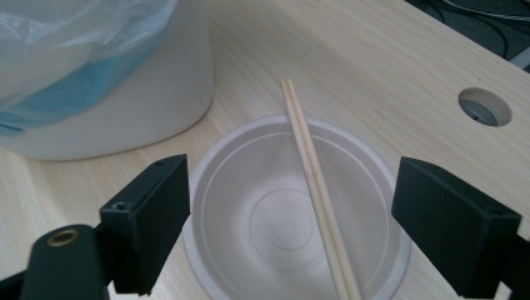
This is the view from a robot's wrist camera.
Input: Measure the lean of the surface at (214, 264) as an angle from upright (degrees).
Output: ~22 deg
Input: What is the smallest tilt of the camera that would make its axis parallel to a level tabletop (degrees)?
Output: ~58 deg
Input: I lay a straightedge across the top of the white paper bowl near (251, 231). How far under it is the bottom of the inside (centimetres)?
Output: ~4 centimeters
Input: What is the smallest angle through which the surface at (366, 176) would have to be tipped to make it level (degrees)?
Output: ~60 deg
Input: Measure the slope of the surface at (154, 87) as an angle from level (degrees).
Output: ~85 deg
